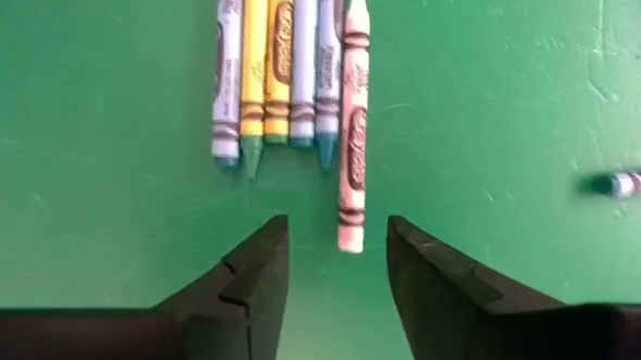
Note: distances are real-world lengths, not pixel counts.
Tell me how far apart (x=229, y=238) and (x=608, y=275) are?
13.9 centimetres

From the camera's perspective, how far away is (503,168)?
5.15 inches

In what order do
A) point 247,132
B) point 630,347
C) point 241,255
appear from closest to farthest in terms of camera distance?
point 630,347 → point 241,255 → point 247,132

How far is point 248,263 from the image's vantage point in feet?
0.242

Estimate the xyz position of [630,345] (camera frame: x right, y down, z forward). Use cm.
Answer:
(3.2, 1.7, 3.7)

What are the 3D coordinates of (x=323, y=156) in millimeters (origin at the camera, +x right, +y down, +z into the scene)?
(1, -8, 123)

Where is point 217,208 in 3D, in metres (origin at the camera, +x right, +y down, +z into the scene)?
(-0.036, 0.010, 0.123)

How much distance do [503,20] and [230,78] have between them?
0.102 m

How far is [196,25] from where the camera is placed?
12.3cm

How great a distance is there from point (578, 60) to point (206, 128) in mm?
139

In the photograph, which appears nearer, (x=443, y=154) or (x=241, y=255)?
(x=241, y=255)

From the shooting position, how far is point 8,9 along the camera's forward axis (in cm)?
11.8

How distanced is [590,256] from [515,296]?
0.096m

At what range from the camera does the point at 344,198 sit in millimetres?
118

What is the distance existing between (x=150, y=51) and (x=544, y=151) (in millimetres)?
146

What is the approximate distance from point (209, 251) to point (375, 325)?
64 mm

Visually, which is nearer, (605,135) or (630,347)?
(630,347)

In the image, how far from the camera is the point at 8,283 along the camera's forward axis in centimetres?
11.8

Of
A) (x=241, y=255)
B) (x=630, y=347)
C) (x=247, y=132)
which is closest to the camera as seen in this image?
(x=630, y=347)

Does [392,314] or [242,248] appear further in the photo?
[392,314]

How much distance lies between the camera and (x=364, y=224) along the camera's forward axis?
12.7 cm

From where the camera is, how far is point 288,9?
11.8cm

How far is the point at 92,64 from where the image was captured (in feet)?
0.394
